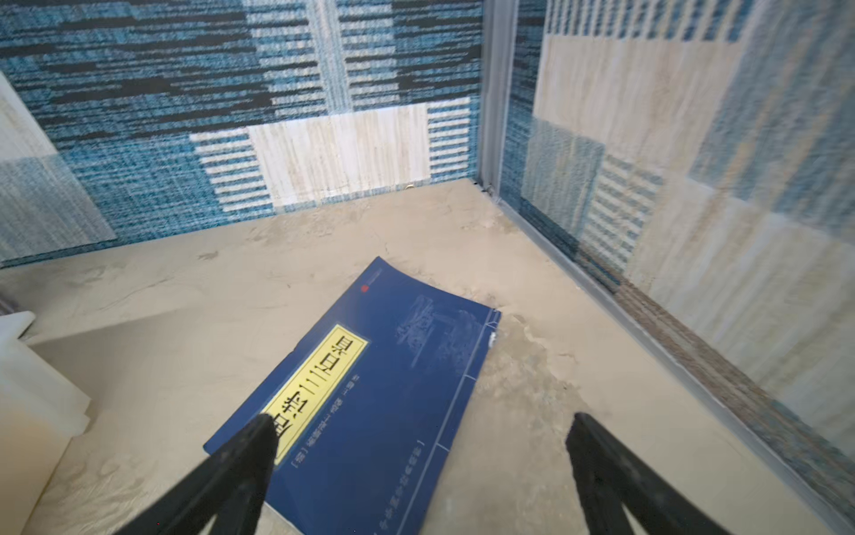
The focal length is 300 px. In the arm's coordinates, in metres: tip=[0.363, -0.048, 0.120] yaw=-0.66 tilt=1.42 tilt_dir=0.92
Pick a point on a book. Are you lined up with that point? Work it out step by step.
Book: at (379, 380)
Going straight down, the gripper lands: below the image
Gap right in the image ≈ -0.035 m
Gap up in the image ≈ 0.083 m
Image right, in the arm's axes = (cos(yaw), sin(yaw)) = (cos(-0.66), sin(-0.66)) = (0.790, -0.613)
Image up, in the arm's axes = (-sin(yaw), cos(yaw)) = (0.613, 0.790)
Move = gap right * image right + gap up * image up = -0.035 * (0.790, -0.613) + 0.083 * (0.613, 0.790) = (0.023, 0.087) m
Target = tip + move = (0.363, -0.048) + (0.023, 0.087) = (0.386, 0.039) m
Distance to move = sqrt(0.023^2 + 0.087^2) = 0.090 m
Lined up (within 0.02 m)? 0.090 >= 0.02, so no
